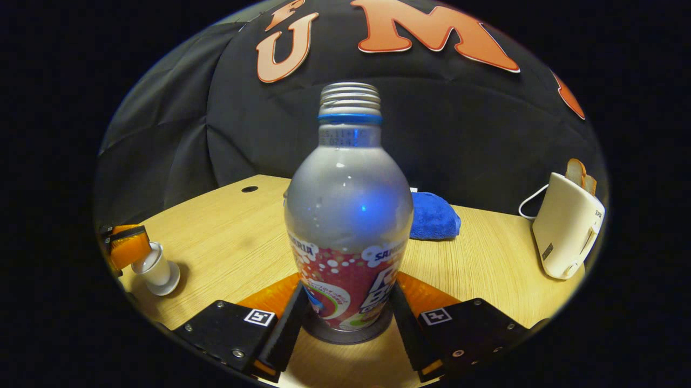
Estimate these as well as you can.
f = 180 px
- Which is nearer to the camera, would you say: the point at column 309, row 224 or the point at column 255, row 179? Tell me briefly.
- The point at column 309, row 224 is the nearer one.
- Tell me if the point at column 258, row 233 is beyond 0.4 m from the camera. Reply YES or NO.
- NO
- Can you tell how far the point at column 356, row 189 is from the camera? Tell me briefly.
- About 0.067 m.
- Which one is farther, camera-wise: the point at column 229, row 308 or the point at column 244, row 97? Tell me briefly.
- That would be the point at column 244, row 97.
